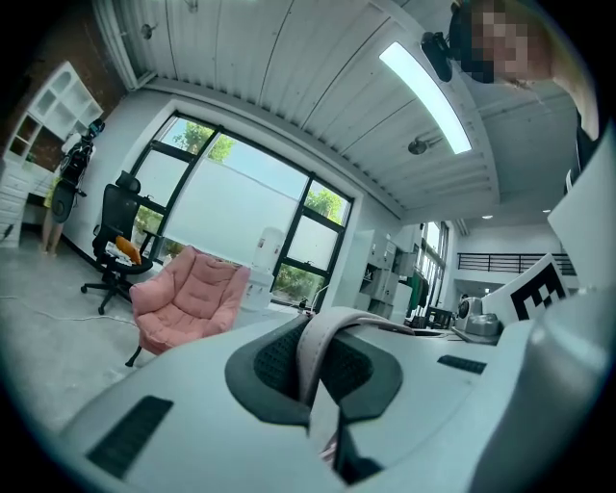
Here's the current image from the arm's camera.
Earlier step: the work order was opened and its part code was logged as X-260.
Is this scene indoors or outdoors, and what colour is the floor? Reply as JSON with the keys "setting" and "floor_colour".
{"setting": "indoors", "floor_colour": "grey"}

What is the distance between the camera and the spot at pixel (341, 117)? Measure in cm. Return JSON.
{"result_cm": 154}

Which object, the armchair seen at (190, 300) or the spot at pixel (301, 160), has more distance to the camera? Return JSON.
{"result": "spot at pixel (301, 160)"}

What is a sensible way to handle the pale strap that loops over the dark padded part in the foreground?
Grip it firmly but gently and lift it slowly so that it doesn't snag.

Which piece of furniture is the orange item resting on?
The black office chair

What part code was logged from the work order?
The part code logged was X-260.

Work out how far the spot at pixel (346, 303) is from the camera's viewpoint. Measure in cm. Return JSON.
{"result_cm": 197}

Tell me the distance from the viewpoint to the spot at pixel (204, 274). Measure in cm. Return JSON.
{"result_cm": 108}

